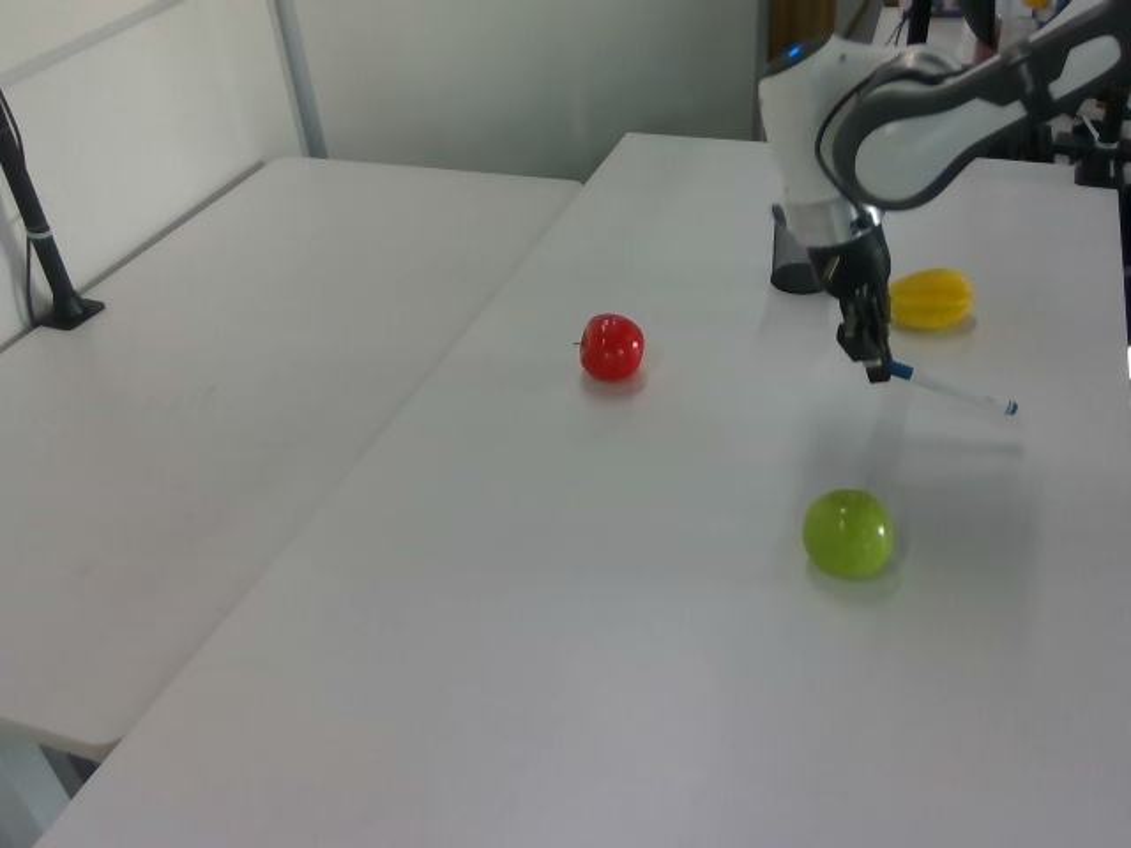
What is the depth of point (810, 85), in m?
0.953
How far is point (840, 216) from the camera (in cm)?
101.3
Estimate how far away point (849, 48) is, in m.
0.956
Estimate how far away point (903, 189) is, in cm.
88.6
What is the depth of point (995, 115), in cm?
84.2
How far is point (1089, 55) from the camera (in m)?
0.805
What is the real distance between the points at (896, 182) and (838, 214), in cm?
13.0
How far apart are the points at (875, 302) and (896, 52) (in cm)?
24.3
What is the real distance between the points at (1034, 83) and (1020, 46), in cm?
3.2
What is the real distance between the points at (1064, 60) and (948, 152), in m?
0.103
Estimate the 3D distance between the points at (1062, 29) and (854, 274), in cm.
29.9
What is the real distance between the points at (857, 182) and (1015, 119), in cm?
12.7
